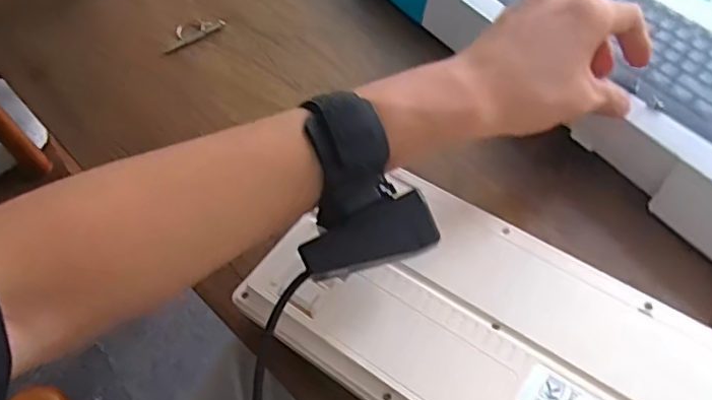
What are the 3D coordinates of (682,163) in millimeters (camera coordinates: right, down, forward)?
(195, -21, 361)

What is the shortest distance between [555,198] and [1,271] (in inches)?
13.03

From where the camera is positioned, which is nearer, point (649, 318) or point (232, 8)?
point (649, 318)

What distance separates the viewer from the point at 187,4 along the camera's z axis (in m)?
0.55

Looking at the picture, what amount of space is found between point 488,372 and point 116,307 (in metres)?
0.19

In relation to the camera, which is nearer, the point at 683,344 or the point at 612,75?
the point at 683,344

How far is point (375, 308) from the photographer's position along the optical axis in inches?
12.90

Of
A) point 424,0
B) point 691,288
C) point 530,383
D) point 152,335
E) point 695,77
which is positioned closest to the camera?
point 530,383

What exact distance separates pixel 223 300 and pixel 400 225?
0.14 metres

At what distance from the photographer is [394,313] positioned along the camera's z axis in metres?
0.33

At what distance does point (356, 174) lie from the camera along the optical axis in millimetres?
280

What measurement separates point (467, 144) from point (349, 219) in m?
0.16

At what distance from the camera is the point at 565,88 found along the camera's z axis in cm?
32.7

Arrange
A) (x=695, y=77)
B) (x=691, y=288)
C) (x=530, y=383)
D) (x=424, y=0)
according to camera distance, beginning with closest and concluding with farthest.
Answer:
1. (x=530, y=383)
2. (x=691, y=288)
3. (x=695, y=77)
4. (x=424, y=0)

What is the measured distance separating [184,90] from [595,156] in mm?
329

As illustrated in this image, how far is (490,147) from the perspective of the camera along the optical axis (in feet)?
1.40

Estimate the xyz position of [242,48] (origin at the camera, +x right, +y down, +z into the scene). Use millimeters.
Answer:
(-100, -132, 514)

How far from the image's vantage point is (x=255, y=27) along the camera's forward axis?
0.53m

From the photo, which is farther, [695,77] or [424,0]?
[424,0]

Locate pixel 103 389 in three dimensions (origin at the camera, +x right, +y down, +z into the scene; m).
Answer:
(-0.496, 0.371, 1.100)

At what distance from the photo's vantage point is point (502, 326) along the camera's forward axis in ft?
1.05

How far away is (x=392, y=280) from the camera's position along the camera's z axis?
1.105ft

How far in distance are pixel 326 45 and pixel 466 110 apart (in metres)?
0.24
